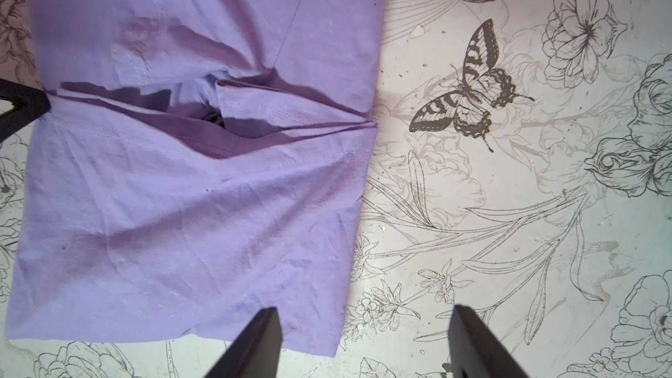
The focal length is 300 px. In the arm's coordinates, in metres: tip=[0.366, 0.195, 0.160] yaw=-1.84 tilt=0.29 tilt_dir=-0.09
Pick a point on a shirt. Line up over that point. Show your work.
Shirt: at (197, 193)
Spot straight below the gripper: (376, 187)
Error right in the picture ~ -0.130 m
Error up in the picture ~ 0.001 m
Picture right, in the arm's axes = (cos(yaw), sin(yaw)) = (cos(-1.84), sin(-1.84)) = (-0.266, -0.964)
Picture up, in the arm's axes = (-sin(yaw), cos(yaw)) = (0.964, -0.266)
Move = error right * picture right + error up * picture up = -0.130 * (-0.266, -0.964) + 0.001 * (0.964, -0.266) = (0.036, 0.125) m
Target = tip + move = (0.366, 0.195) + (0.036, 0.125) = (0.402, 0.320) m
Distance to move = sqrt(0.036**2 + 0.125**2) = 0.130 m
Lined up to begin with (within 0.02 m)? 0.130 >= 0.02, so no
